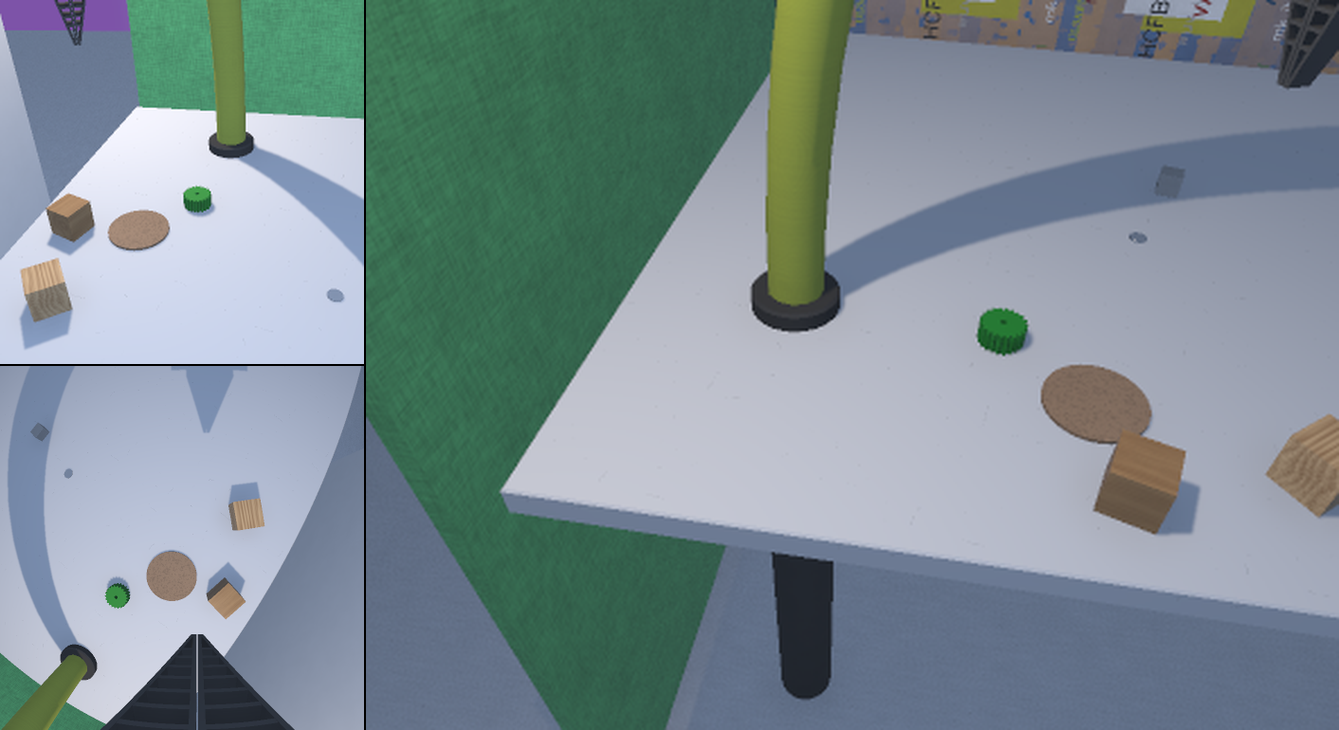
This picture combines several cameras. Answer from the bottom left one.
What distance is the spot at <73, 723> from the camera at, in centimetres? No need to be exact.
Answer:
In camera coordinates, the spot at <73, 723> has a depth of 46 centimetres.
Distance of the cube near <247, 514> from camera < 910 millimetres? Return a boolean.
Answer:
True
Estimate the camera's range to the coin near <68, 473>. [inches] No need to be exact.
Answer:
From the viewpoint of this photo, the coin near <68, 473> is 17 inches away.
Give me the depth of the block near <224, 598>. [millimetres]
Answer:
The block near <224, 598> lies at roughly 386 millimetres from the camera.
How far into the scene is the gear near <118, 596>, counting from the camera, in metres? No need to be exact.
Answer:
The z-distance from the camera to the gear near <118, 596> is 0.42 metres.
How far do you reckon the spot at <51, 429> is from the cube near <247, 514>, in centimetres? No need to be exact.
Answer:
The spot at <51, 429> and the cube near <247, 514> sit about 46 centimetres from each other.
